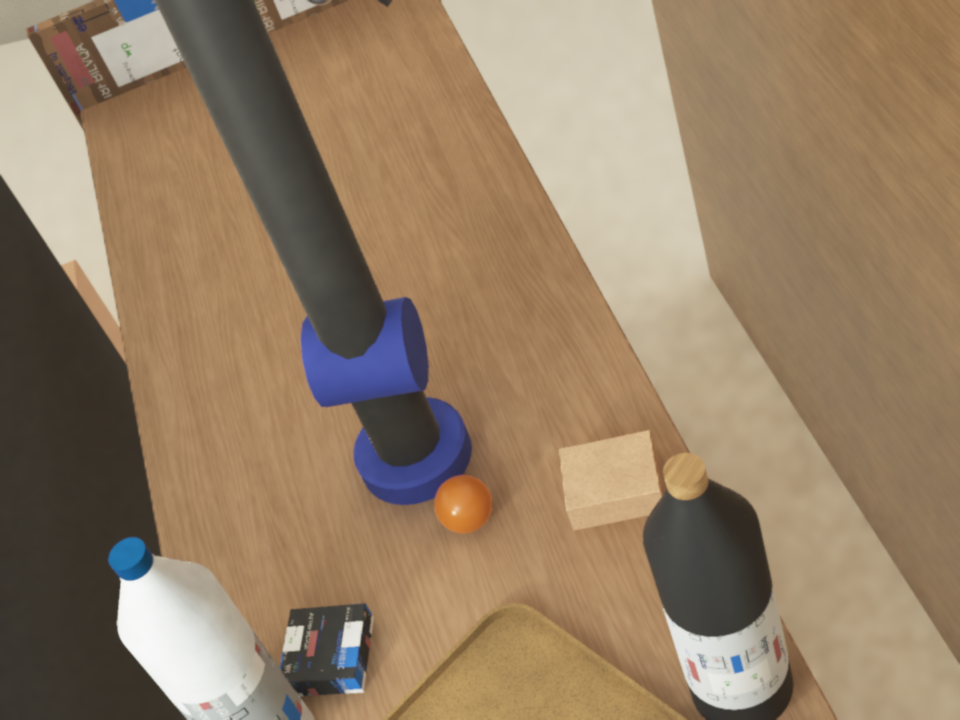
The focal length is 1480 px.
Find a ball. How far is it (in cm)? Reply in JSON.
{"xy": [463, 504], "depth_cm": 142.0}
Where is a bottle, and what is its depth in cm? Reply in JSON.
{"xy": [197, 641], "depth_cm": 116.8}
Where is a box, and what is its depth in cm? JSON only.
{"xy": [610, 480], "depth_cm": 141.2}
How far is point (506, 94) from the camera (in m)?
3.313
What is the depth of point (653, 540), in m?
1.096
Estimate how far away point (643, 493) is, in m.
1.392
